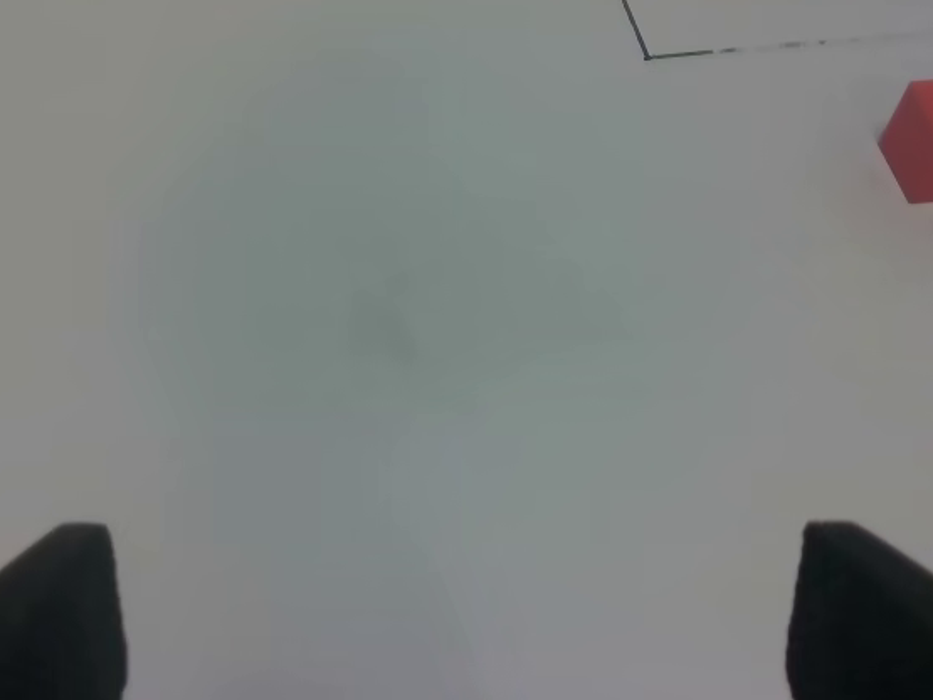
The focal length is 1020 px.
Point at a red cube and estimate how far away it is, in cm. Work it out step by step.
Location: (928, 142)
Edge pixels: (922, 81), (922, 202)
Size in the image = 202 - 81 = 121 px
Physical size ≈ 5.4 cm
Distance = focal length × physical size / size in the image = 1020 × 5.4 / 121 = 45.5 cm
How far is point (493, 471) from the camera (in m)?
0.373
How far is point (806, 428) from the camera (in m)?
0.393
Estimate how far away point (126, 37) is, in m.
0.508
